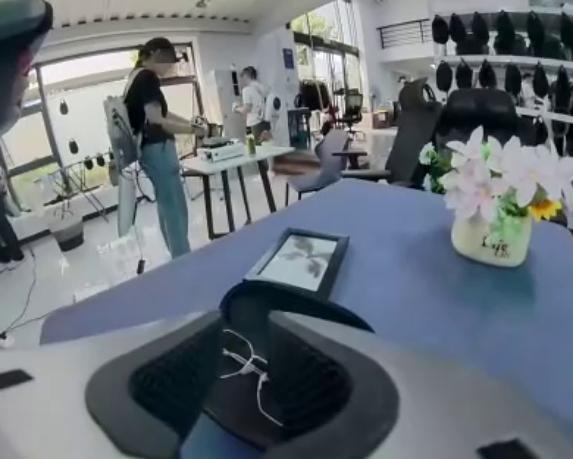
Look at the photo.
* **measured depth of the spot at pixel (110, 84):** 256.2 cm
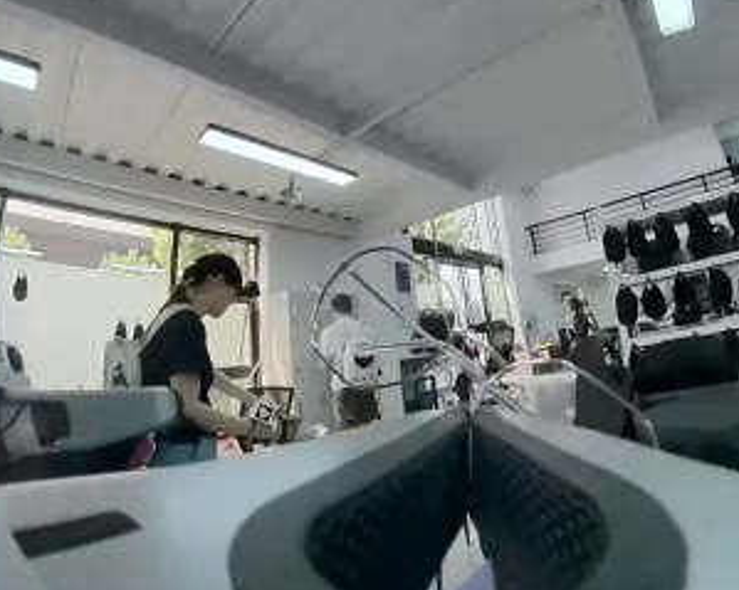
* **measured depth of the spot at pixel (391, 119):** 276.5 cm
